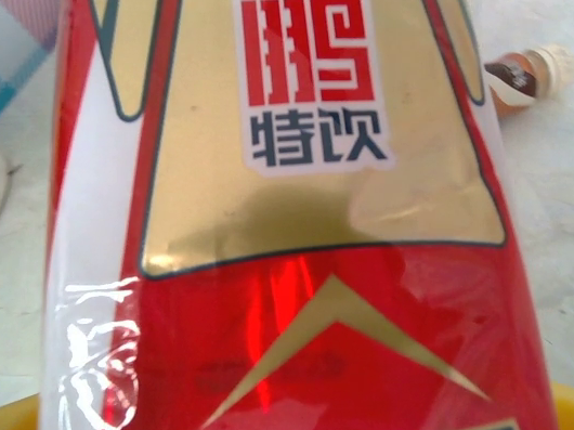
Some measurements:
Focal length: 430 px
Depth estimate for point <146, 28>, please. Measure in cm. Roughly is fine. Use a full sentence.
Point <146, 28> lies at roughly 6cm from the camera.
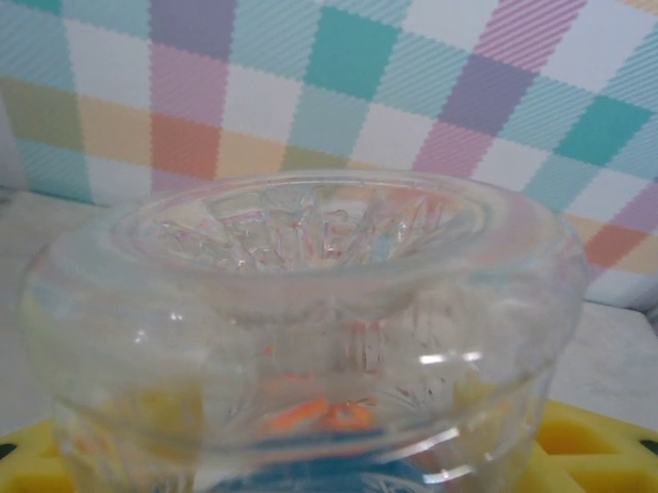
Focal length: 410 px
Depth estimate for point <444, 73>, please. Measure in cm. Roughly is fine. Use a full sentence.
Point <444, 73> lies at roughly 47cm from the camera.
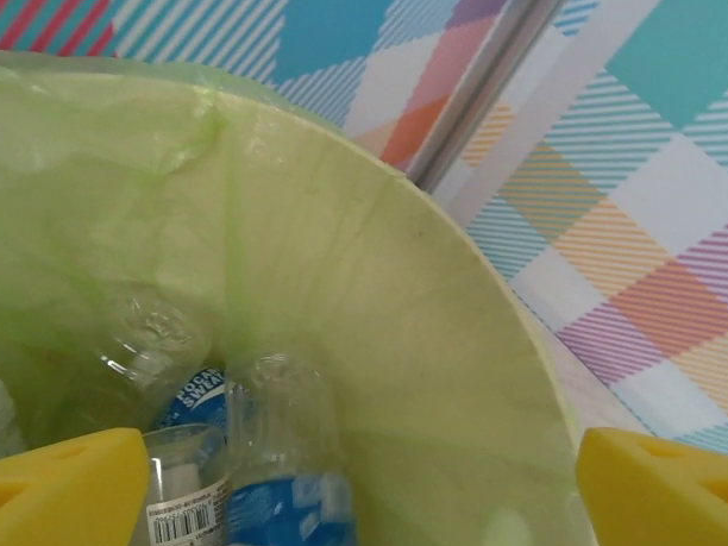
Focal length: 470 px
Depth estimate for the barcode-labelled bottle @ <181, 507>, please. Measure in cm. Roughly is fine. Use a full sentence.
The barcode-labelled bottle @ <181, 507> lies at roughly 22cm from the camera.
